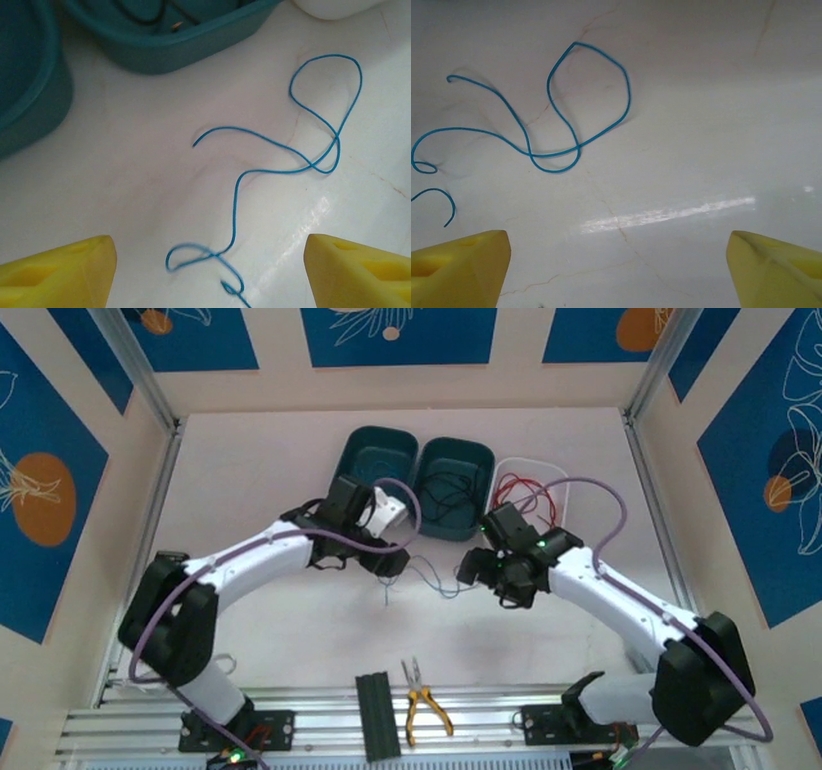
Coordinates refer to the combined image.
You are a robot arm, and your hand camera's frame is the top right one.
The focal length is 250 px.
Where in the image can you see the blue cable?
(558, 102)

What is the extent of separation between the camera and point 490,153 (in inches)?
8.19

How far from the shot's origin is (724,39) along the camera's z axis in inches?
5.55

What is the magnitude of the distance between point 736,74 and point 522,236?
0.678 ft

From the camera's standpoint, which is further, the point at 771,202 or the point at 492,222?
the point at 492,222

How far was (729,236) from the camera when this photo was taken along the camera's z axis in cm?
16.8

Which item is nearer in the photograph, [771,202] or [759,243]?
[759,243]

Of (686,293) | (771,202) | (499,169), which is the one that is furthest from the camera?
(499,169)

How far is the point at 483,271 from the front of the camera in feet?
0.257

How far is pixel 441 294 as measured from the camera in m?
0.061

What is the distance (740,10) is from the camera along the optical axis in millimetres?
135

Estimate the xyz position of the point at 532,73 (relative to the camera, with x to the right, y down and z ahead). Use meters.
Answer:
(-0.059, -0.057, 0.179)

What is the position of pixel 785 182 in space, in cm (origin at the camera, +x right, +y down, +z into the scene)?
(10.2, 1.7, 15.0)

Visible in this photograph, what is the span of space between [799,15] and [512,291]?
0.997ft

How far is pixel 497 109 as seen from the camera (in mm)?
195

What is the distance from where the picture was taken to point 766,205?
15.7cm

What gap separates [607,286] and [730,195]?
0.126 m

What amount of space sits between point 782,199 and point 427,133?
28.2cm
